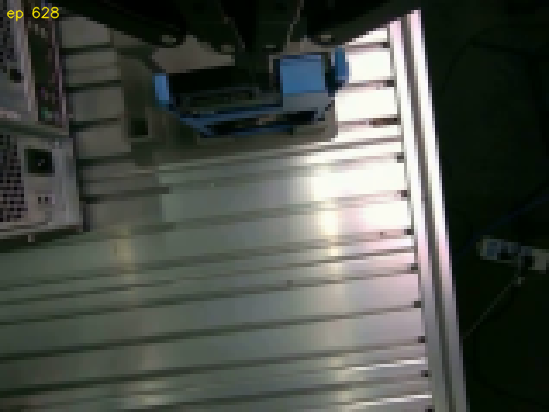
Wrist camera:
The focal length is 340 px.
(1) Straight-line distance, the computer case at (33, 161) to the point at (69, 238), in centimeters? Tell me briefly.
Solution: Around 9.3 cm.
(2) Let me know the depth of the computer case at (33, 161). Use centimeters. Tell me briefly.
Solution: Maybe 31.3 cm.
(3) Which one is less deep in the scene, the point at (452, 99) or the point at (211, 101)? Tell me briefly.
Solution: the point at (211, 101)
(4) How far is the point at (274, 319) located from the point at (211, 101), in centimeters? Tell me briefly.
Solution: About 25.1 cm apart.
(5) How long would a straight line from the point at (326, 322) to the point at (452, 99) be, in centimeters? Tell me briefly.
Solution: approx 109.3 cm
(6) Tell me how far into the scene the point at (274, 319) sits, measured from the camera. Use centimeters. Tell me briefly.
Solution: Around 37.0 cm.
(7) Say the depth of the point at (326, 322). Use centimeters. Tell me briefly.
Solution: I'd say 37.0 cm.
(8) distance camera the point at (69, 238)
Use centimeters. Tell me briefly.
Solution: That's 36.5 cm.
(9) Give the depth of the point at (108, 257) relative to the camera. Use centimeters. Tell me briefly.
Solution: That's 36.7 cm.
